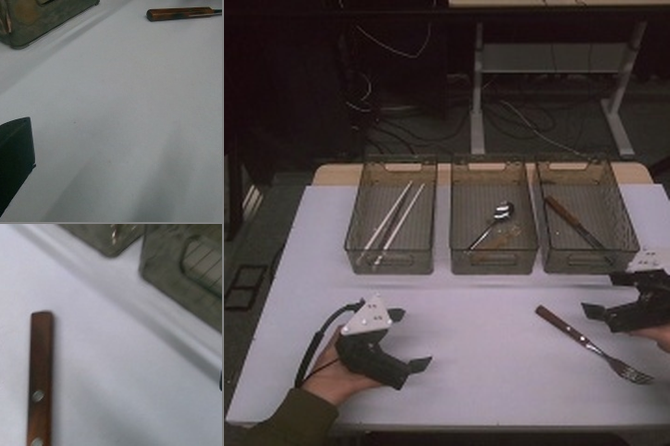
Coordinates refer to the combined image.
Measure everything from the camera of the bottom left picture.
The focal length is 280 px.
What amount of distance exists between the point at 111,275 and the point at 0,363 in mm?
105

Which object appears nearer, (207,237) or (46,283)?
(207,237)

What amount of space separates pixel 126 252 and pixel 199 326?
8.3 cm

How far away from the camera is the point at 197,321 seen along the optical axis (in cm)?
19.6

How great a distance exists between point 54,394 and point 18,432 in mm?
30

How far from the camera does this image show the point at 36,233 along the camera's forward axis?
23.8 cm

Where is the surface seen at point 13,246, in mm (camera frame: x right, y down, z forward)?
(-85, -78, 231)

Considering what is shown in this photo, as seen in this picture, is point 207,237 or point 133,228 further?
point 133,228

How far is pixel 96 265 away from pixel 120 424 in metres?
0.122

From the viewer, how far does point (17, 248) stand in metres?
0.229

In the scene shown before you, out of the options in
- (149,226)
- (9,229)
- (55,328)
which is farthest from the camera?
(9,229)

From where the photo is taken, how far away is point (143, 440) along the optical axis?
0.159 m

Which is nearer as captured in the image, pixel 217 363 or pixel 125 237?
pixel 217 363

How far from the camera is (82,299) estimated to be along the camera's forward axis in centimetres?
20.4

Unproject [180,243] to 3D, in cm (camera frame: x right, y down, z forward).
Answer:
(4.0, -5.3, 16.2)

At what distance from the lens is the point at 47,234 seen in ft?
0.777

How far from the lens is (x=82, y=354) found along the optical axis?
0.601ft

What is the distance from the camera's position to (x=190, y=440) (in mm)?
160

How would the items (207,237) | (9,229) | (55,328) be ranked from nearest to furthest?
(207,237)
(55,328)
(9,229)

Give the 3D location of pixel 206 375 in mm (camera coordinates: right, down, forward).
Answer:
(57, 24, 177)

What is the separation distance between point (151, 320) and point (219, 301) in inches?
1.79

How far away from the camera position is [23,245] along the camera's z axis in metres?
0.231

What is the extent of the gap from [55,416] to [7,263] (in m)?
0.134
